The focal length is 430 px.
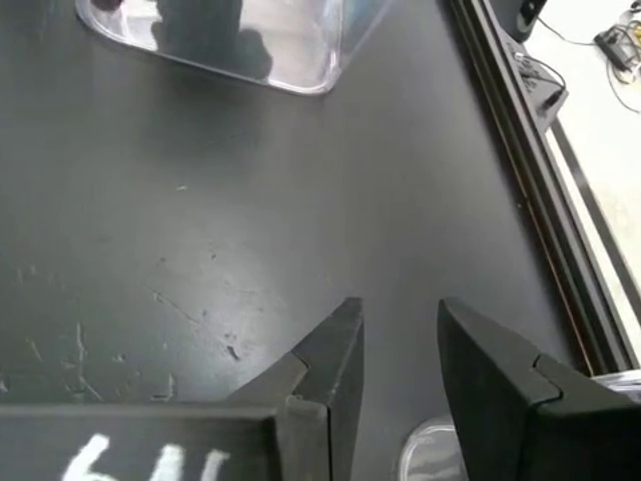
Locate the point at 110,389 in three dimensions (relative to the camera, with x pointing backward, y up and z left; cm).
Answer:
(-18.1, -6.0, 8.4)

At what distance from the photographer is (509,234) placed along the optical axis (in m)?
0.28

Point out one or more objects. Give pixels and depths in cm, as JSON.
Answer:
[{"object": "bare table", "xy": [398, 333], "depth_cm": 22.8}]

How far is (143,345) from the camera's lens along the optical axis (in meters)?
0.19

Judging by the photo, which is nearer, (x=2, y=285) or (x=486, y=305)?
(x=2, y=285)

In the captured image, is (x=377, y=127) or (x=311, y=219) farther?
(x=377, y=127)

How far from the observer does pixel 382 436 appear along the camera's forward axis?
0.20m

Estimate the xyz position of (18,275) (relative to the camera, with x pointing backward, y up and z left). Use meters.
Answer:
(-0.186, -0.014, 0.122)

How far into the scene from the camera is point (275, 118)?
256 mm

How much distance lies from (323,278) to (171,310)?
74mm

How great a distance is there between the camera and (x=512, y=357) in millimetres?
69

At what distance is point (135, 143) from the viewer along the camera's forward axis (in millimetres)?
224

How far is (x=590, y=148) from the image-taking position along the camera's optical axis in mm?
1731

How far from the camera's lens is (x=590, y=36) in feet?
6.86

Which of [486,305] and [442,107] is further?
[442,107]

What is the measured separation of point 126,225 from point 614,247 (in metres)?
1.80

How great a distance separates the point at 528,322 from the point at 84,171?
0.841ft

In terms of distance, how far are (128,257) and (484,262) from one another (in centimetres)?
19.9
